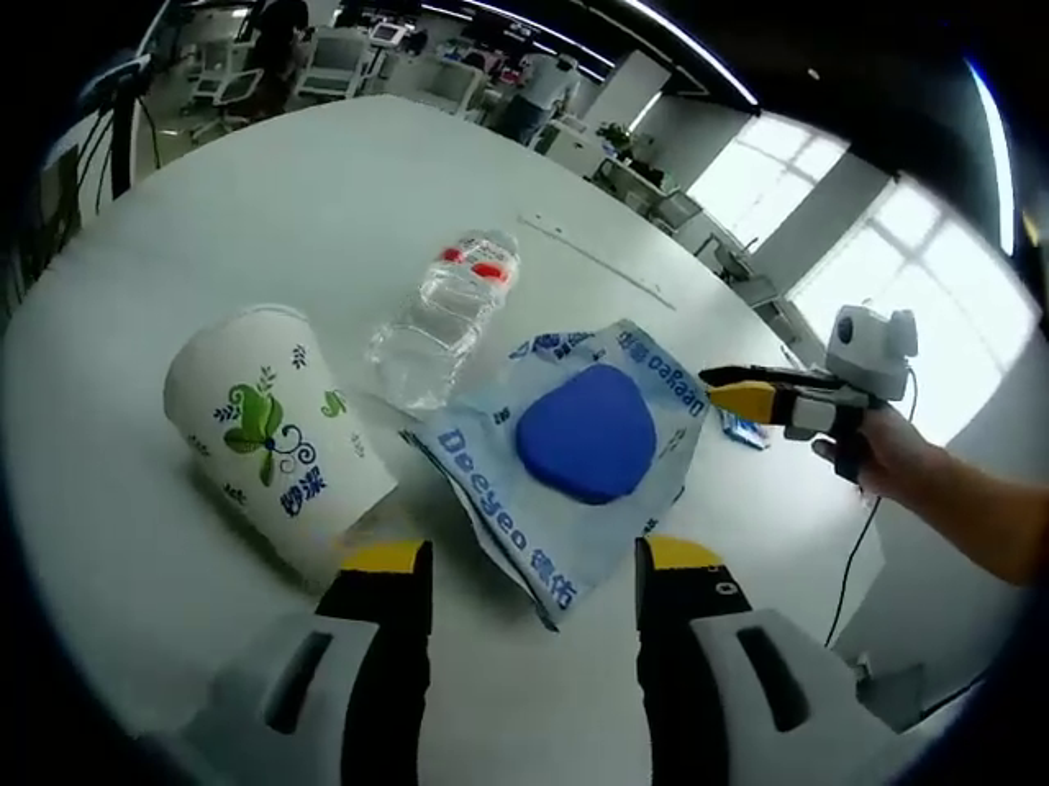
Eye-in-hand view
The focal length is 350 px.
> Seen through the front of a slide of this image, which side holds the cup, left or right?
Left.
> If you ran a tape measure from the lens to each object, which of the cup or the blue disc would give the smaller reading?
The cup.
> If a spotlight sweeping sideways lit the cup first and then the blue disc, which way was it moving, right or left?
Right.
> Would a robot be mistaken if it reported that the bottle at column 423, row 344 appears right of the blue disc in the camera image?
Yes.
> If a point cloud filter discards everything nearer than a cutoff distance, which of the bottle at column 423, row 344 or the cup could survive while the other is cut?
The bottle.
